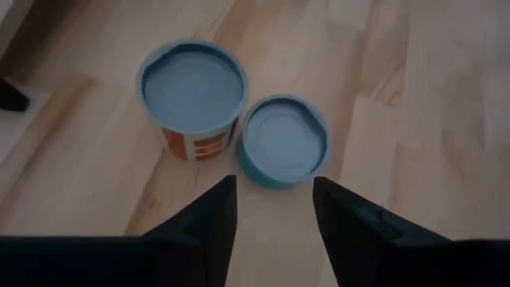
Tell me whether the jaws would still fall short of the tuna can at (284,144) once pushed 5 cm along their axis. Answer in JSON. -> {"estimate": true}
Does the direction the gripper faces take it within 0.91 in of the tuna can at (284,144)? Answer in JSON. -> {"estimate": true}
